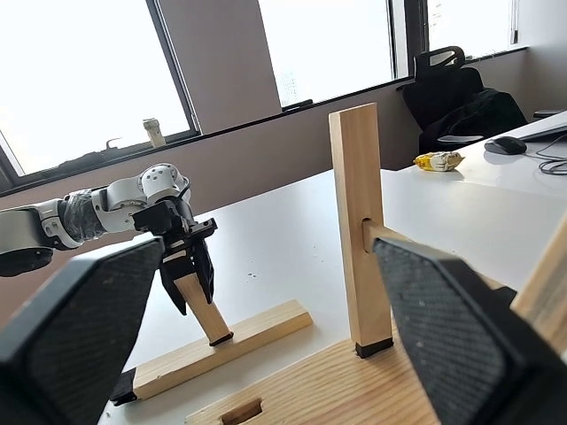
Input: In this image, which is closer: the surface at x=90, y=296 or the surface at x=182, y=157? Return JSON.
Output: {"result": "surface at x=90, y=296"}
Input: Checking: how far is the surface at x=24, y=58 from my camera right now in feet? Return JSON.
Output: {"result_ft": 4.0}
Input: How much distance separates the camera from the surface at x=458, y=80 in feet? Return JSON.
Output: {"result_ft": 4.9}
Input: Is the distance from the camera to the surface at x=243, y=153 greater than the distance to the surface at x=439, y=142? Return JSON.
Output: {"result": true}
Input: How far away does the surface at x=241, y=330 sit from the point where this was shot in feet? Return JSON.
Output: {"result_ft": 1.1}
